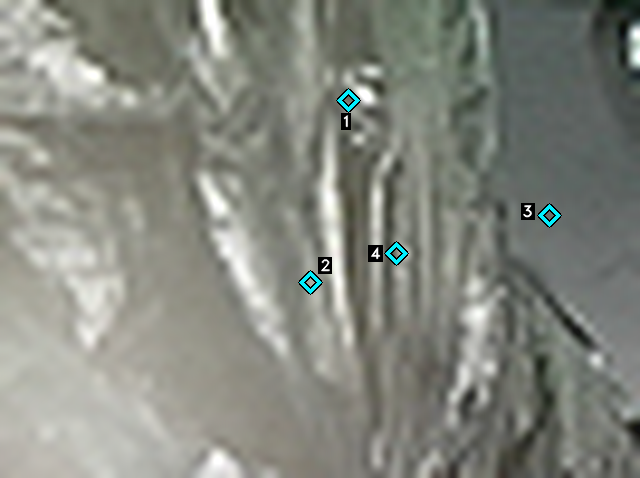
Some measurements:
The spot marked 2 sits 13.4 centimetres from the camera.
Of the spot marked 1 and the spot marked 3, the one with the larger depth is the spot marked 3.
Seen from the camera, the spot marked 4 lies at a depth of 14.4 centimetres.
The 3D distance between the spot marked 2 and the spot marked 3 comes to 46.3 centimetres.
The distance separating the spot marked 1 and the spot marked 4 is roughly 2.6 centimetres.
